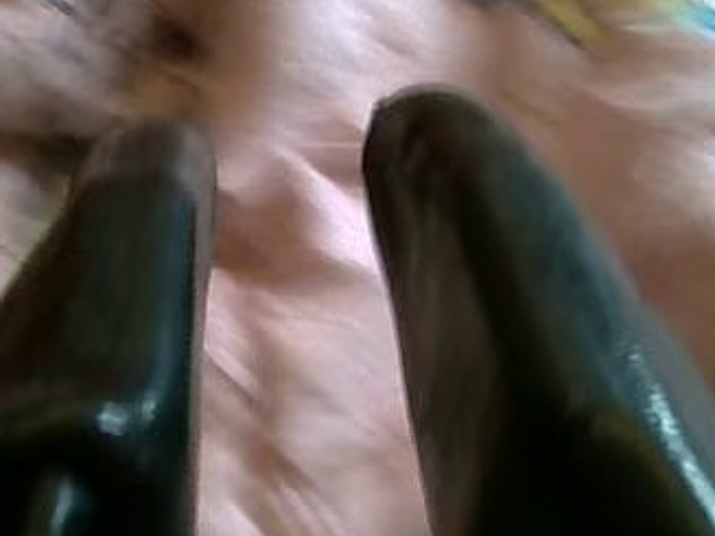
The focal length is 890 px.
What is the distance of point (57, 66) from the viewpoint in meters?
0.33

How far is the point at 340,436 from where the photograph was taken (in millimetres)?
281

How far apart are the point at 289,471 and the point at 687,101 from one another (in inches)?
7.46

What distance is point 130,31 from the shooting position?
0.35 meters

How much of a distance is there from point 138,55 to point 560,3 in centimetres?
17.6

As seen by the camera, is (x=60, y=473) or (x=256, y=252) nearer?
(x=60, y=473)

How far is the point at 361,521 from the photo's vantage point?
273 millimetres

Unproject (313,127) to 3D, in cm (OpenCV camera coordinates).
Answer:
(-1.8, -5.2, 32.3)

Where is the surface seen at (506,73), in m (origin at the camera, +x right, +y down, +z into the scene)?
(0.060, -0.080, 0.365)

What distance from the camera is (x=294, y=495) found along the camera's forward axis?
270mm

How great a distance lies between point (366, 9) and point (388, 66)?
0.97 inches

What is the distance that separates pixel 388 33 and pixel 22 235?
0.547ft

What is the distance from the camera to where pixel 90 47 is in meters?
0.33

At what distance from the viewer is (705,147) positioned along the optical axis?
0.990 ft

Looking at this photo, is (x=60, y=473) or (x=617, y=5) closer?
(x=60, y=473)

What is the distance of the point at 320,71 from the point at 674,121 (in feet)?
0.42

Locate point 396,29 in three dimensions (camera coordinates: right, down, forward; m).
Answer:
(0.015, -0.098, 0.360)

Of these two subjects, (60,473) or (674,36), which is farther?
(674,36)

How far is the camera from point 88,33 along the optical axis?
0.33m

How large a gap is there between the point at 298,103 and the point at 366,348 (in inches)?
3.76

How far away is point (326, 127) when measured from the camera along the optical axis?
0.33 metres
